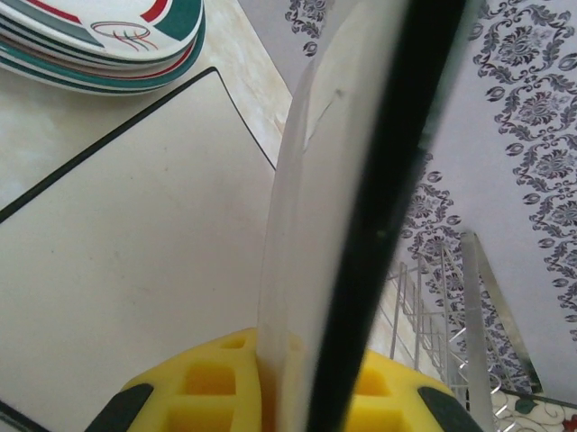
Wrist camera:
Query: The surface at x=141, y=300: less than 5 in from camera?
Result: no
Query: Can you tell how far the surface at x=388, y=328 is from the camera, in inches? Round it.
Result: Maybe 16 in.
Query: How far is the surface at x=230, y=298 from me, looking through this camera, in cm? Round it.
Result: I'd say 23 cm.
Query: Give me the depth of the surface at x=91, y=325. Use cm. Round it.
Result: It's 16 cm away.
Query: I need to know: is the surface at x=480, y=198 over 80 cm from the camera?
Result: no
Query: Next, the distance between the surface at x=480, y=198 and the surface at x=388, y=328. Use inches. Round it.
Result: They're about 7 in apart.
